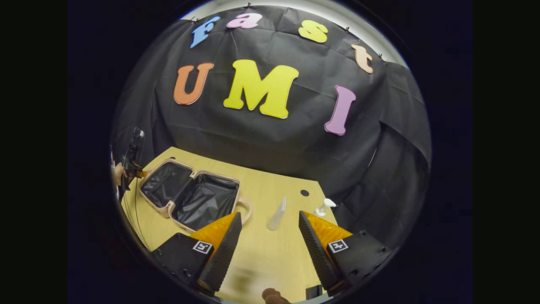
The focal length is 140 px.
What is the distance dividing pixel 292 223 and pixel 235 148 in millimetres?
567

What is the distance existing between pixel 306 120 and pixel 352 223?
3.374ft

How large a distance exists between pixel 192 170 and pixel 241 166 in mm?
330

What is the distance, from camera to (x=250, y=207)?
495 mm

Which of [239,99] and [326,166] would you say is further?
[326,166]

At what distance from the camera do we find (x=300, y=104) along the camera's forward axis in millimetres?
658

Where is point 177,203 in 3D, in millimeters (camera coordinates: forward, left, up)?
(378, 368, -216)

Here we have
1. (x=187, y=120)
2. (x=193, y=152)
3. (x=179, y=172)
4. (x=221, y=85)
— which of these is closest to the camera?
(x=179, y=172)

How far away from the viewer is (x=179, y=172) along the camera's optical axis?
21.14 inches

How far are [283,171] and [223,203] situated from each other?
0.470 metres

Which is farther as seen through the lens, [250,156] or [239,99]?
[250,156]

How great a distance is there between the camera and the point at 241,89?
0.622 meters

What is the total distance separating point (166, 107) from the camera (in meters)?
0.649

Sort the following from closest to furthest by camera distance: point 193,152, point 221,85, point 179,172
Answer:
point 179,172 → point 221,85 → point 193,152

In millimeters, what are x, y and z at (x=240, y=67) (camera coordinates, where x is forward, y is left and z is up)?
(563, 178, 549)

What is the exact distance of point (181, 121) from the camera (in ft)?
2.298

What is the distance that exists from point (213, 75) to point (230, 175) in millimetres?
685

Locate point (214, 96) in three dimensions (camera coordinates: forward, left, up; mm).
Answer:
(643, 335, 380)

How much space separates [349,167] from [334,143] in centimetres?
27.4

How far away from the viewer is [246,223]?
1.495 feet

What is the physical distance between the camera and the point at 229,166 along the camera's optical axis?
2.638 ft

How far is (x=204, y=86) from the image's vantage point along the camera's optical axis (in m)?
0.612

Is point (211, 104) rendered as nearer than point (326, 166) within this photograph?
Yes
